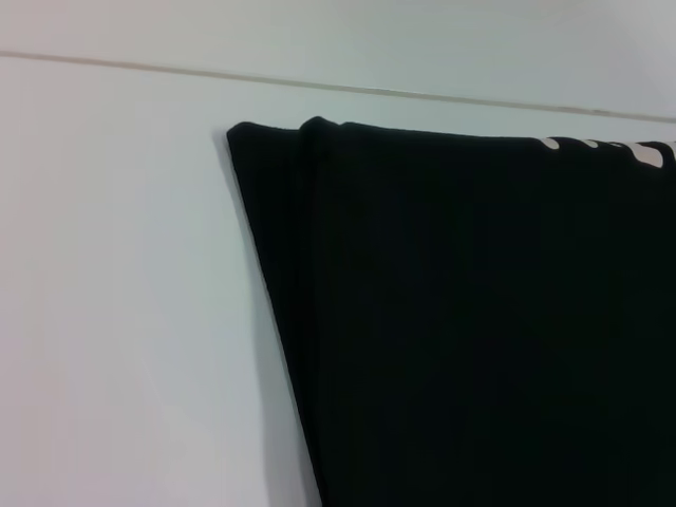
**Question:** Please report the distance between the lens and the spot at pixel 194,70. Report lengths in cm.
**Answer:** 30.7

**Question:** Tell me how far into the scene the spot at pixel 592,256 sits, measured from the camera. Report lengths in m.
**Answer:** 0.311

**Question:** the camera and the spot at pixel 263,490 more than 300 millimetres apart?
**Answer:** no

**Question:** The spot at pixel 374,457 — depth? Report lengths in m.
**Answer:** 0.210

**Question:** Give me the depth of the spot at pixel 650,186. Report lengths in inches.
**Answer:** 14.3

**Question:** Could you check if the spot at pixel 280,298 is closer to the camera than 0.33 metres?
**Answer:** yes

